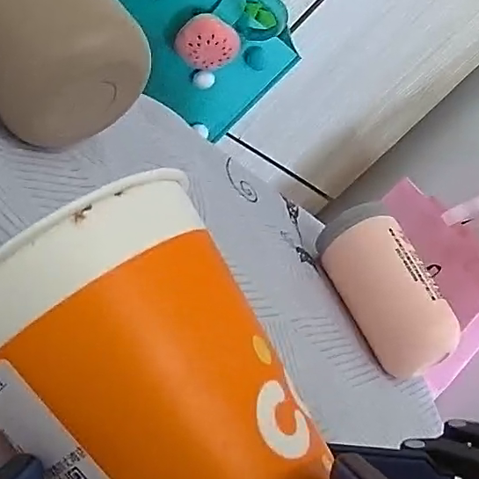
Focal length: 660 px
Based on the photo, the length of the pink bottle at (x=384, y=285) is estimated at 4.6 inches.
To grasp the pink bottle at (x=384, y=285), the gripper must open about 2.3 inches.
Of the pink bottle at (x=384, y=285) and the orange cup, the camera is farther from the pink bottle.
